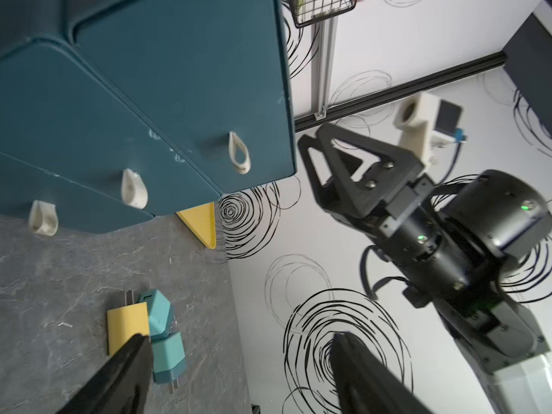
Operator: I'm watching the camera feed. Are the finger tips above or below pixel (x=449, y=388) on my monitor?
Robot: above
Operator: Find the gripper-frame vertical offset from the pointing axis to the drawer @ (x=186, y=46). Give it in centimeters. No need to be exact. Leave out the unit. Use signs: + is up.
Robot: 9
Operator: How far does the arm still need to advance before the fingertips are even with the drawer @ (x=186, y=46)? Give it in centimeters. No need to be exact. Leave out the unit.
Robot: 5
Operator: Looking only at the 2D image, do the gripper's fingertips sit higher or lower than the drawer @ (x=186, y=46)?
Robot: lower
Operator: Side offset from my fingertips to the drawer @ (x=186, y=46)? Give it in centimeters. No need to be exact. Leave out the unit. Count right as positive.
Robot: -2
